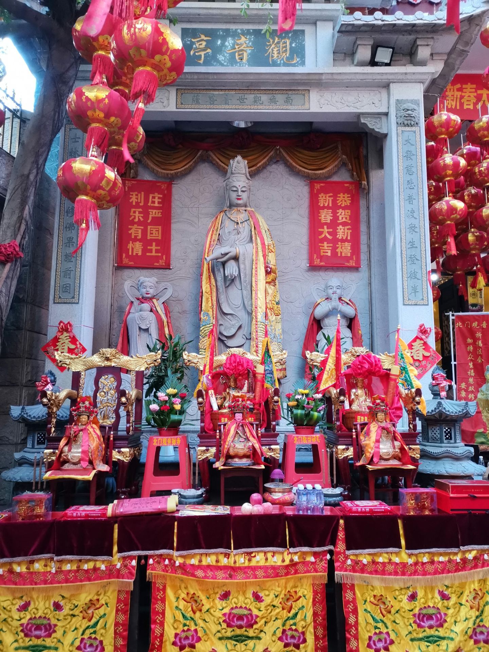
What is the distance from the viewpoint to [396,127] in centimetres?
586

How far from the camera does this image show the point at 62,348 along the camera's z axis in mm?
4680

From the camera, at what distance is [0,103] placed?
4.84 m

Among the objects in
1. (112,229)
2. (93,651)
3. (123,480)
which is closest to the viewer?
(93,651)

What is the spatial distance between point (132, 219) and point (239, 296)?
173 centimetres

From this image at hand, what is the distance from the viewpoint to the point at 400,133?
19.2 feet

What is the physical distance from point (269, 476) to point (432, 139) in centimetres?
475

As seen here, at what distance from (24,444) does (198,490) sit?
3.02 meters

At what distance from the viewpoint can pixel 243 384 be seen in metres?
4.46

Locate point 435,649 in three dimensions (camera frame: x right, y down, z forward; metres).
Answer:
(0.91, 1.54, 2.46)

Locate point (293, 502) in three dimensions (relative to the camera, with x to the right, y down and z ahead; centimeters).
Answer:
(29, 104, 304)

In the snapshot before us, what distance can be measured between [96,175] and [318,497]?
2.64 m

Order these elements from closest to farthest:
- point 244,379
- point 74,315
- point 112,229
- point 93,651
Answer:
1. point 93,651
2. point 244,379
3. point 74,315
4. point 112,229

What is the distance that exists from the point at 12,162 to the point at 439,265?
589 cm

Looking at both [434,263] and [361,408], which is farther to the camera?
[434,263]

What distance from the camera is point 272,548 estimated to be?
2549mm

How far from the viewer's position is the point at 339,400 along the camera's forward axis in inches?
155

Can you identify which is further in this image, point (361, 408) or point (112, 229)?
point (112, 229)

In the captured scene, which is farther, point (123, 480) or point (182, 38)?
point (182, 38)

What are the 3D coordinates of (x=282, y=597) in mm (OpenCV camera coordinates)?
(186, 1332, 2529)

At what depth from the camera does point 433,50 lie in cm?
598

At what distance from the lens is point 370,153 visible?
6.61m

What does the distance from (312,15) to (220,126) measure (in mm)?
1683
